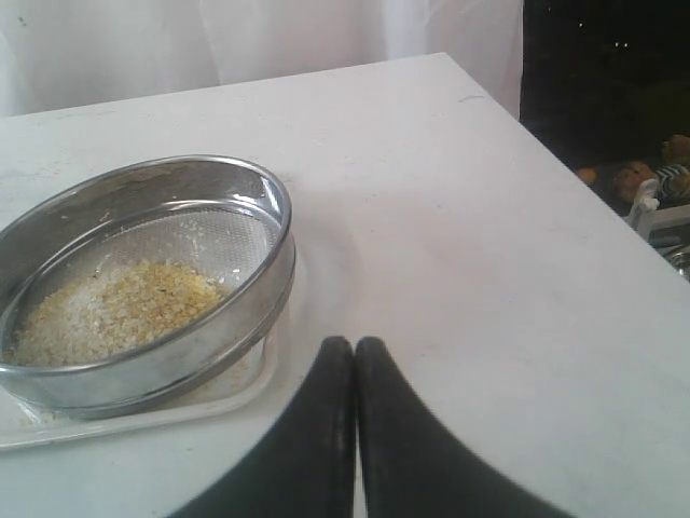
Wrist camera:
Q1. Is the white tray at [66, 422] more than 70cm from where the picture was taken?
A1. no

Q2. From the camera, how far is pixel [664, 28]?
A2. Roughly 174.4cm.

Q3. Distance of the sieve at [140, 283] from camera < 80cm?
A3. yes

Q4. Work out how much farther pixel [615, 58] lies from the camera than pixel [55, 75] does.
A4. 109.8cm farther.

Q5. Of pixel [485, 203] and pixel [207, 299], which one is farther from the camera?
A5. Pixel [485, 203].

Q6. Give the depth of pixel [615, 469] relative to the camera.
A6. Roughly 25.2cm from the viewpoint.

